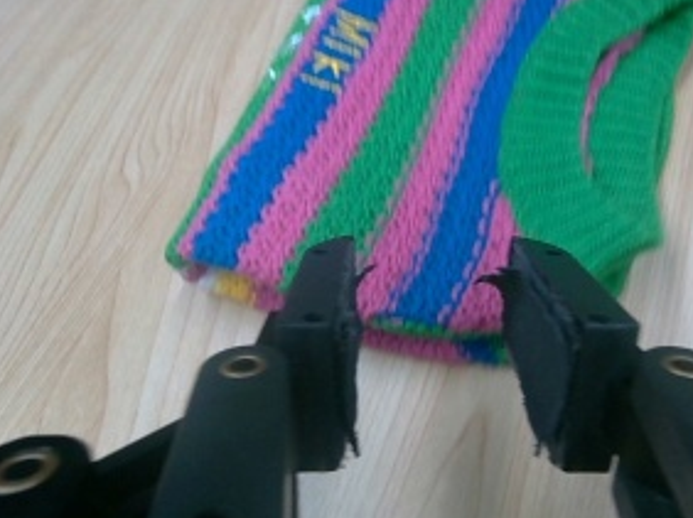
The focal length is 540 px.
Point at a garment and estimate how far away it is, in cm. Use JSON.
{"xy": [455, 123], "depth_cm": 16.2}
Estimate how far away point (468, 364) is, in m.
0.147
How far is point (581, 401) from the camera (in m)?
0.079
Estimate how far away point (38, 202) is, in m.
0.214
